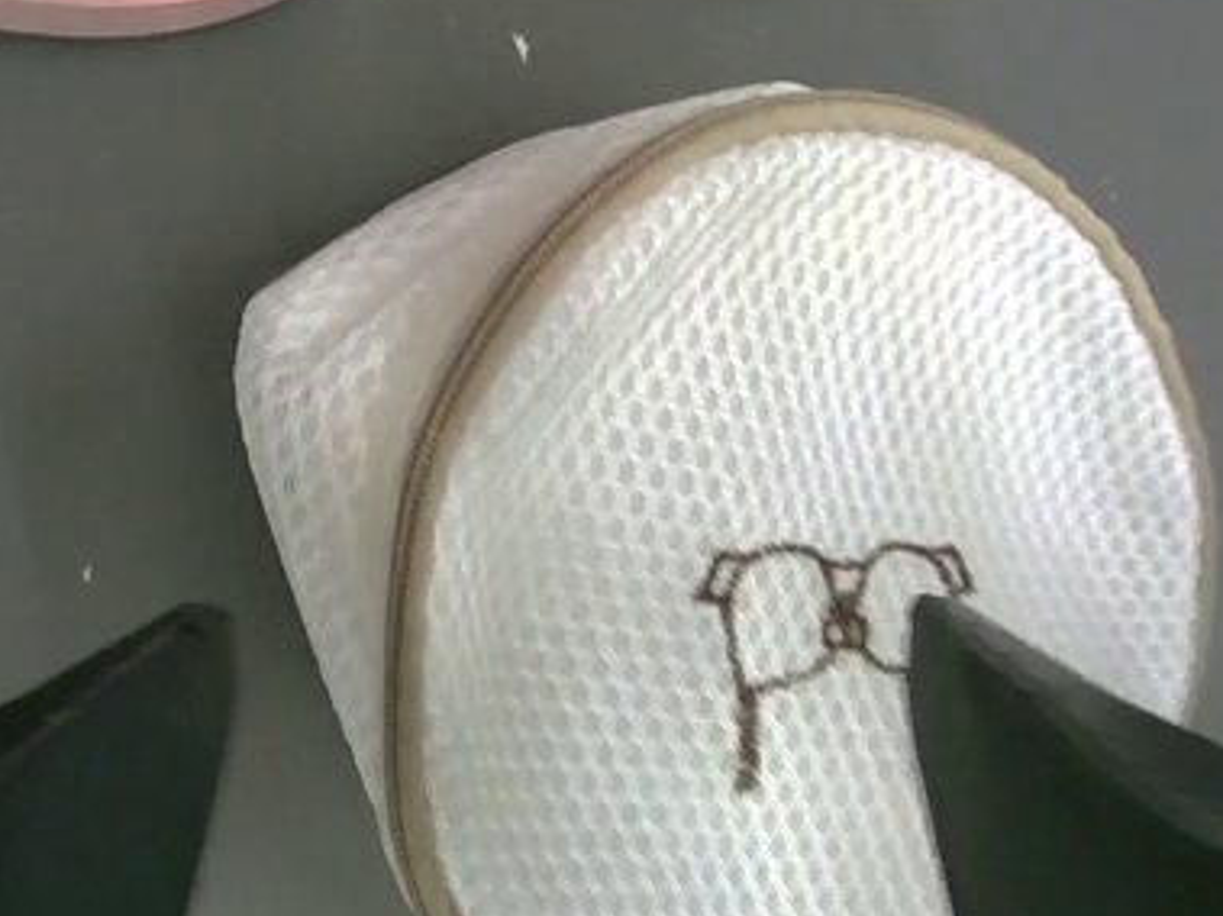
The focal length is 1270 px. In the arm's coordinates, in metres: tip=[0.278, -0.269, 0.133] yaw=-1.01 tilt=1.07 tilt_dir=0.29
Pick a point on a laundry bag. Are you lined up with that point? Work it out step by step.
Laundry bag: at (592, 724)
Going straight down, the gripper lands at: (483, 632)
Offset right in the picture ~ 0.018 m
Offset up in the picture ~ -0.013 m
Picture right, in the arm's axes = (cos(yaw), sin(yaw)) = (cos(-1.01), sin(-1.01)) = (0.532, -0.847)
Picture up, in the arm's axes = (-sin(yaw), cos(yaw)) = (0.847, 0.532)
Move = offset right * picture right + offset up * picture up = 0.018 * (0.532, -0.847) + (-0.013) * (0.847, 0.532) = (-0.001, -0.022) m
Goal = tip + move = (0.278, -0.269) + (-0.001, -0.022) = (0.277, -0.291) m
Distance to move = sqrt((-0.001)**2 + (-0.022)**2) = 0.022 m
Lined up (within 0.02 m)? 0.022 >= 0.02, so no
